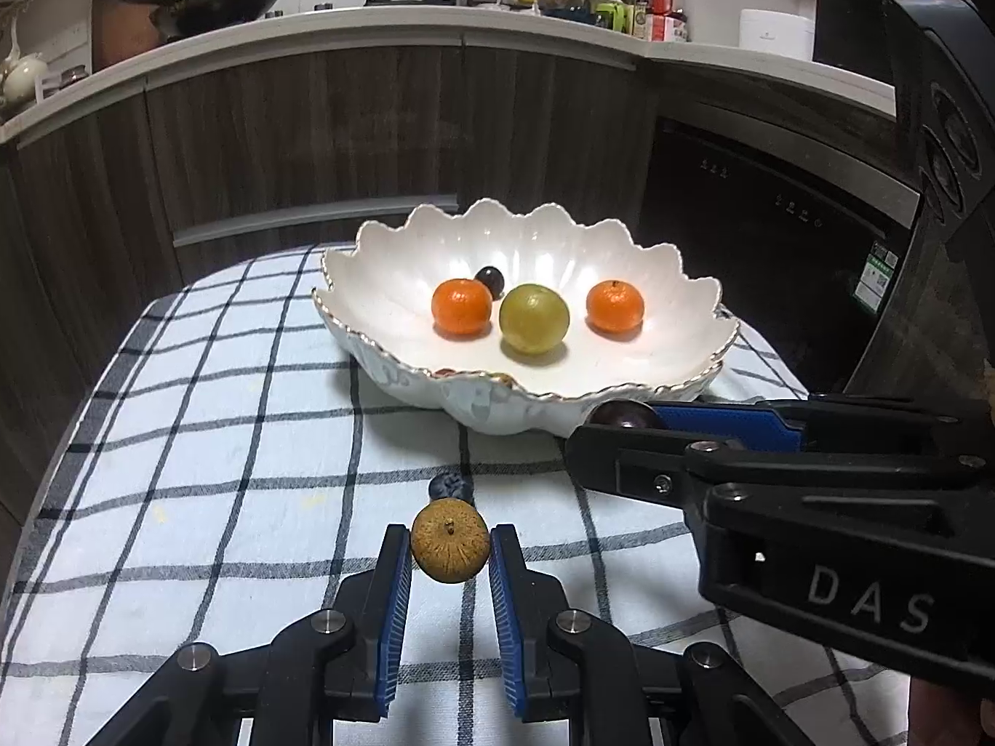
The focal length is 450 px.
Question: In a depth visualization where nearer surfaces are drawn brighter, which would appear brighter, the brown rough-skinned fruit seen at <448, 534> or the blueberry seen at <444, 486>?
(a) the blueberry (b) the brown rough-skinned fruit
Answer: b

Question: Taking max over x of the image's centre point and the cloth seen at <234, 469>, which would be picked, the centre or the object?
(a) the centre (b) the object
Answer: a

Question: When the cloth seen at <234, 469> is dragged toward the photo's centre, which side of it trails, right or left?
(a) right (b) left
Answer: b

